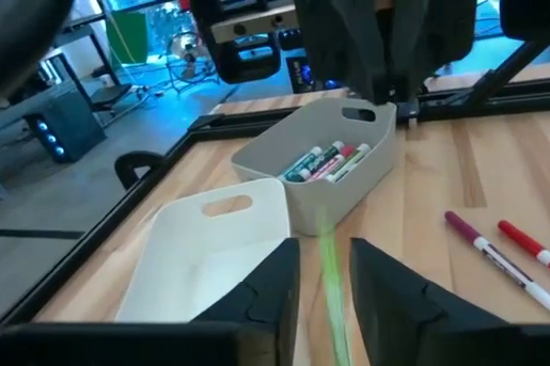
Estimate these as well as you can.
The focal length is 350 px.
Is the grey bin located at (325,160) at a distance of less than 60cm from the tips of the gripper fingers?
Yes.
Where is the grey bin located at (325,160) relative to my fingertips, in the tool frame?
3.2cm to the right; 6.7cm down; 38.9cm forward.
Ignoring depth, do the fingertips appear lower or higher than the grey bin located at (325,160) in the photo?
Lower.
